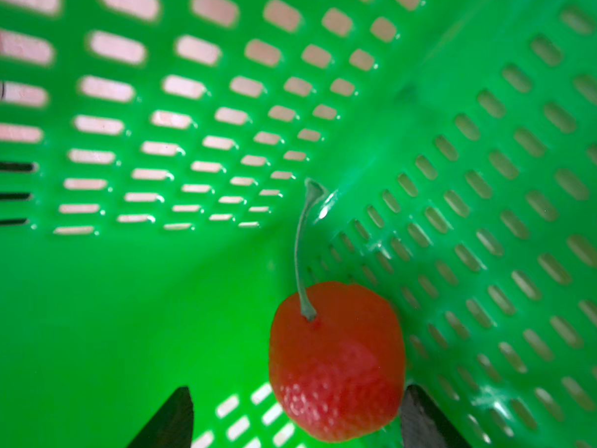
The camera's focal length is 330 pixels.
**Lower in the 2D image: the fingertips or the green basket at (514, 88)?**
the fingertips

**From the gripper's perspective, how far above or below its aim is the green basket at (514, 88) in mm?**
up by 79 millimetres

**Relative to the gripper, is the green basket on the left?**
no

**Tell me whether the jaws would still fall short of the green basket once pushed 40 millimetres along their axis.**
no

